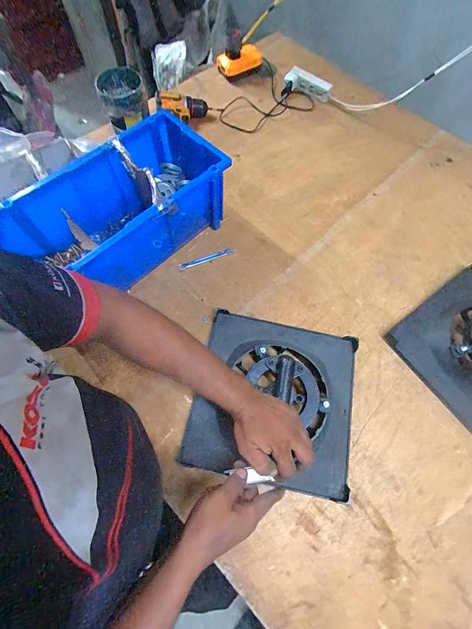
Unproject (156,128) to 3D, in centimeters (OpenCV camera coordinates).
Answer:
(-15.7, -36.5, 56.1)

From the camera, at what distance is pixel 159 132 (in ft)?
1.887

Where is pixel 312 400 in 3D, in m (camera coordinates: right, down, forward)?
(0.135, 0.151, 0.502)

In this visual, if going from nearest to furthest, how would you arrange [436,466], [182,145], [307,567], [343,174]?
[307,567]
[436,466]
[182,145]
[343,174]

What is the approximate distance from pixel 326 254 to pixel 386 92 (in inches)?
25.39

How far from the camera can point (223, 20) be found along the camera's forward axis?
42.91 inches

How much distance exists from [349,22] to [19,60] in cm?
146.8

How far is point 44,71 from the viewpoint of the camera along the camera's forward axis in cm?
138.2

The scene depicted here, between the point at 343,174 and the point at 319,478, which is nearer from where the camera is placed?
the point at 319,478

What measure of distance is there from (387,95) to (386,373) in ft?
2.865

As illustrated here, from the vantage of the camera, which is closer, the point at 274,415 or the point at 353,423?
the point at 274,415

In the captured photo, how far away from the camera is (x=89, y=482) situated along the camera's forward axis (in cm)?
25.8

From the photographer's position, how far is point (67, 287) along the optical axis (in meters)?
0.307

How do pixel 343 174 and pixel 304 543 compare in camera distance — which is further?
pixel 343 174

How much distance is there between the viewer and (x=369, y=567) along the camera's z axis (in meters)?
0.470

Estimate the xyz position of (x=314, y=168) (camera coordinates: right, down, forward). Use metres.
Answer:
(0.212, -0.394, 0.773)

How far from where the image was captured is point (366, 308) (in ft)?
2.079

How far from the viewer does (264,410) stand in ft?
1.356

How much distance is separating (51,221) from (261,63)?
0.818 m

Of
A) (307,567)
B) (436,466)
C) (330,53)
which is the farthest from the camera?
(330,53)

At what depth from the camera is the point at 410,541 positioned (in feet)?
1.589

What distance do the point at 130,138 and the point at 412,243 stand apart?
2.206 feet

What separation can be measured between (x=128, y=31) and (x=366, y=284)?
4.037 ft
